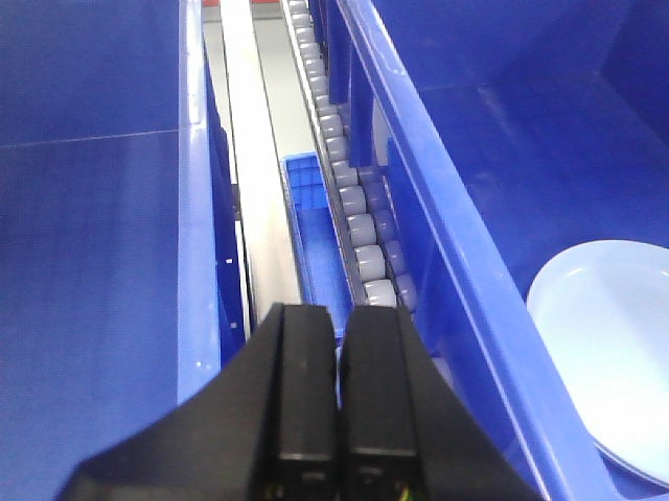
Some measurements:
The real-world distance between the pale blue-white plate near [613, 354] and the big blue crate near [491, 179] is approximately 184 mm.
The 3D distance between the point at [47, 376] and the pale metal strip near [256, 179] comes to 210 mm.
Looking at the pale metal strip near [256, 179] and the pale blue-white plate near [613, 354], what sits nearer the lens is the pale blue-white plate.
The direct distance between the point at [598, 56] and the point at [82, 261] works out to 550 mm.
The point at [358, 133] and the point at [167, 108] are 184 mm apart.
The point at [167, 108] has a depth from the camera of 489 mm.
The segment joining the point at [115, 471] and the point at [135, 194] has a length of 423 mm.
